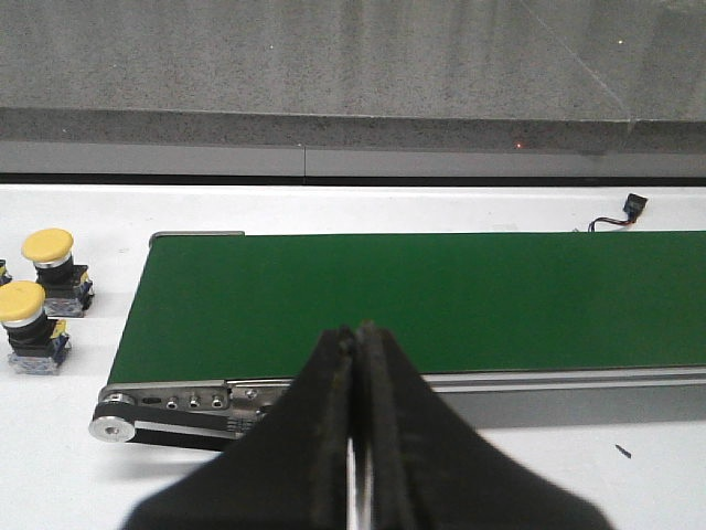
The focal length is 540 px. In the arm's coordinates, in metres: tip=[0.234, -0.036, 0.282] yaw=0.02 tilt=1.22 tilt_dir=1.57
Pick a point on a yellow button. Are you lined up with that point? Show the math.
Yellow button: pixel (47, 245)
Where the gripper would land if lowered vertically: below the picture
Offset right in the picture ≈ -0.226 m
Offset up in the picture ≈ 0.266 m
Picture right, in the arm's axes = (cos(yaw), sin(yaw)) = (cos(0.02), sin(0.02)) = (1.000, 0.020)
Picture up, in the arm's axes = (-sin(yaw), cos(yaw)) = (-0.020, 1.000)
Move = offset right × picture right + offset up × picture up = -0.226 × (1.000, 0.020) + 0.266 × (-0.020, 1.000) = (-0.231, 0.261) m
New position = tip + move = (0.234, -0.036) + (-0.231, 0.261) = (0.003, 0.225) m
Distance to move = √((-0.231)² + 0.261²) = 0.349 m
Lined up (within 0.02 m)? 0.349 ≥ 0.02, so no
